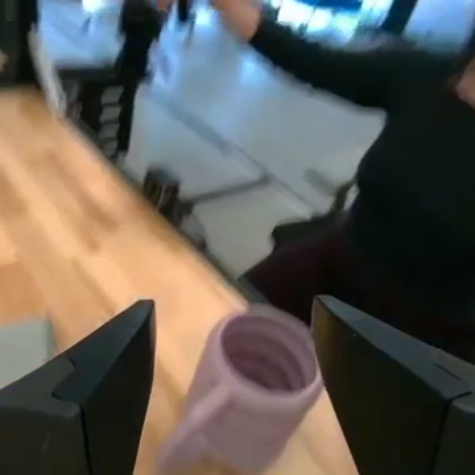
Counting items across the picture from one side, which side, left or right, should you count from for the handle to be counted after the lavender mug?
right
If the lavender mug were turned to face the handle, would it be facing to the left or right in the photo?
left
Which of the lavender mug or the handle has the larger y coordinate if y increases downward in the image?
the handle
